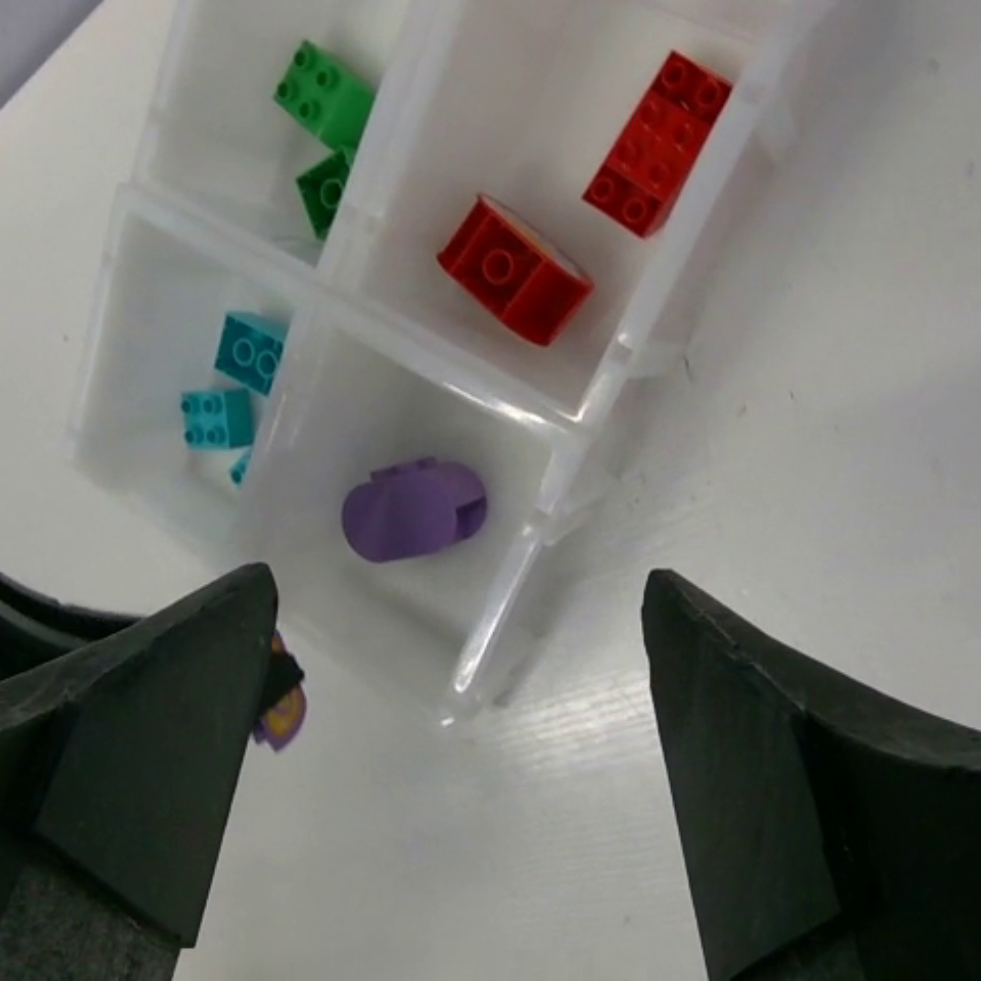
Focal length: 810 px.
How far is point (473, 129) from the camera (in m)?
0.322
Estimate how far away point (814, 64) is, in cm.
30.1
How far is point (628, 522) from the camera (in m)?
0.360
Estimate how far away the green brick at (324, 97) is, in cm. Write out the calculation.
Real size ≈ 3.2 cm
Endpoints: (302, 125), (348, 70)
Size in pixels = √((348 - 302)² + (125 - 70)²) = 72 px
Distance = focal length · real size / size in pixels = 810 · 3.2 / 72 = 36.0 cm
